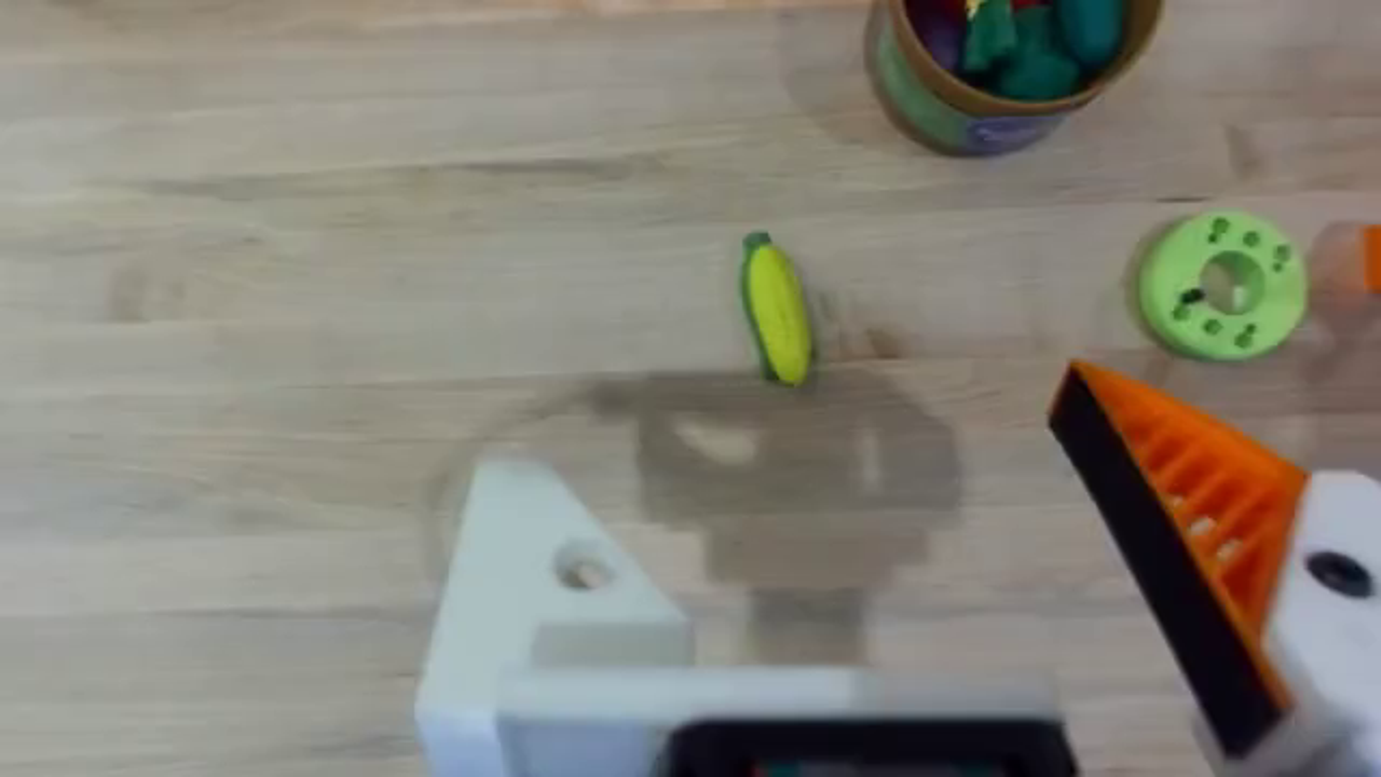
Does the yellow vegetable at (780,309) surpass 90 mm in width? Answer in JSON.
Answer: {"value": false}
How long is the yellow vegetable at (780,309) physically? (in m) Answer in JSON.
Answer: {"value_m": 0.096}
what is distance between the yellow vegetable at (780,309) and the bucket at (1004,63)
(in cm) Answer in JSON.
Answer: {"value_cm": 19.0}
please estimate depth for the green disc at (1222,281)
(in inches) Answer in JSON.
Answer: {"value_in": 19.5}
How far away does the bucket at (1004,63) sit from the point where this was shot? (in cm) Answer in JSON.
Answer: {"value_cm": 45.3}
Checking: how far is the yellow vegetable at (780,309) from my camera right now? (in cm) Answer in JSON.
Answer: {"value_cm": 47.5}
